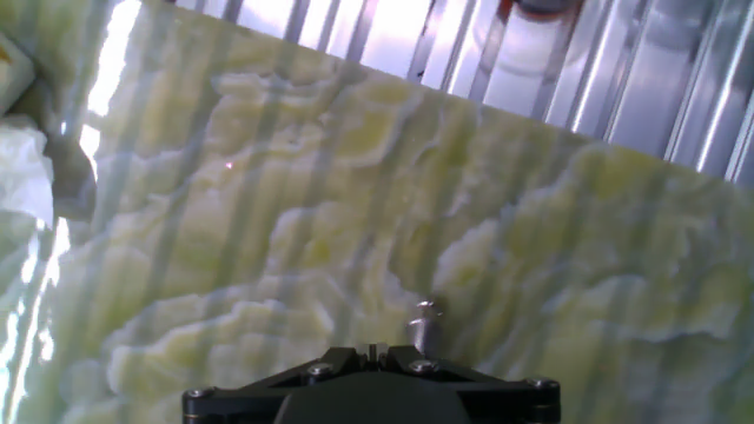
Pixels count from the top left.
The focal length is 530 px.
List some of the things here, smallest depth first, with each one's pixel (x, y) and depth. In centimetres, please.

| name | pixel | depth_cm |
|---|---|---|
| small silver metal object | [423, 331] | 29.3 |
| white crumpled tissue | [26, 176] | 31.3 |

